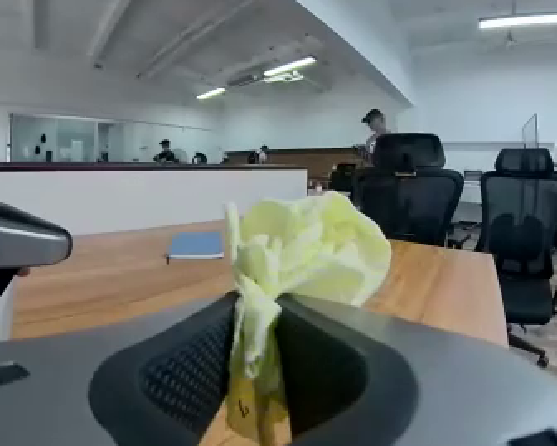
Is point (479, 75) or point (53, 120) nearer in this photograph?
point (479, 75)

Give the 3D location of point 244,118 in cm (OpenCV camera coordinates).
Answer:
(-87.6, -271.6, 611.7)

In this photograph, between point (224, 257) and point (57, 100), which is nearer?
point (224, 257)

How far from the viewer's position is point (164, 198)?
900 mm

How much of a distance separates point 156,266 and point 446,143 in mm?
4661

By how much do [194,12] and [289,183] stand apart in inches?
148.67

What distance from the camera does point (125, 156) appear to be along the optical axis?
4.902 metres

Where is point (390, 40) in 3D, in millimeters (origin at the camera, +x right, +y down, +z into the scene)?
(1690, -2543, 2878)

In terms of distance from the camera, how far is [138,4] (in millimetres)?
2627

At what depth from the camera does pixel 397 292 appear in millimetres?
502

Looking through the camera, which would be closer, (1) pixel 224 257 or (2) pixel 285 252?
(2) pixel 285 252

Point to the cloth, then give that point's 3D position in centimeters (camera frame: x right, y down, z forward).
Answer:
[299, 249], at (0.9, 1.2, 11.5)

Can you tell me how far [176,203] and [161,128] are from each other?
5401 mm

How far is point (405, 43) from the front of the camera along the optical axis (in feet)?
11.165

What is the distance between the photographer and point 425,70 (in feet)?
11.940

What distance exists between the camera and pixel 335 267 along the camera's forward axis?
0.118 m

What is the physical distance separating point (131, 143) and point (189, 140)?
1390mm

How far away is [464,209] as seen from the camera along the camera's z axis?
3.712 m
